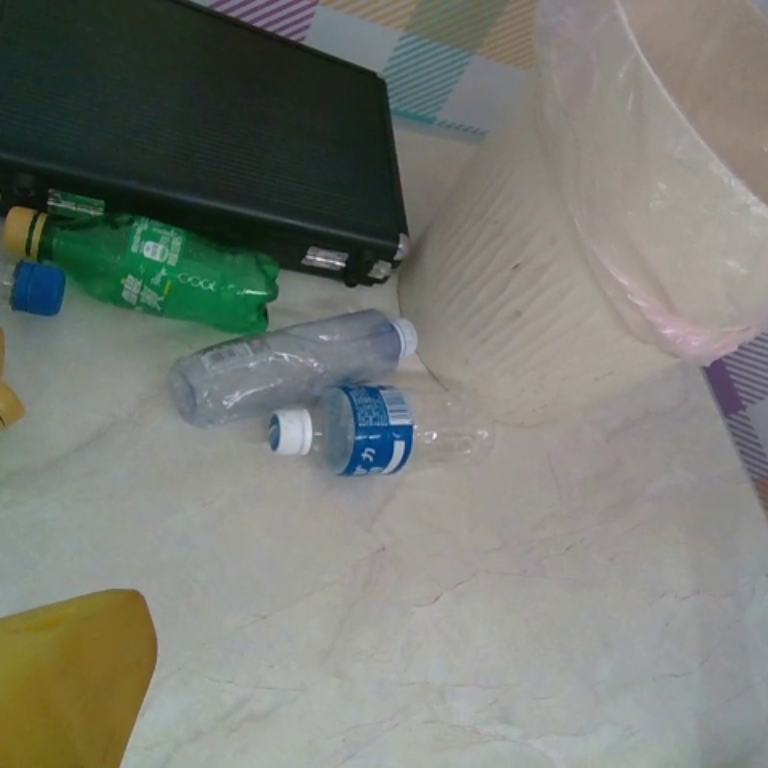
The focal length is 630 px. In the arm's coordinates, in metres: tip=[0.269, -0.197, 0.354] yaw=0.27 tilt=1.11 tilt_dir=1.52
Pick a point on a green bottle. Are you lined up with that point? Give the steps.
Green bottle: pixel (135, 263)
Going straight down, the gripper lands at: (129, 736)
Offset right in the image ≈ -0.070 m
Offset up in the image ≈ 0.251 m
Image right, in the arm's axes = (cos(yaw), sin(yaw)) = (cos(0.27), sin(0.27)) = (0.964, 0.267)
Image up, in the arm's axes = (-sin(yaw), cos(yaw)) = (-0.267, 0.964)
Move = offset right * image right + offset up * image up = -0.070 * (0.964, 0.267) + 0.251 * (-0.267, 0.964) = (-0.134, 0.223) m
Goal = tip + move = (0.269, -0.197) + (-0.134, 0.223) = (0.135, 0.026) m
Distance to move = sqrt((-0.134)^2 + 0.223^2) = 0.260 m
Lined up (within 0.02 m)? 0.260 >= 0.02, so no
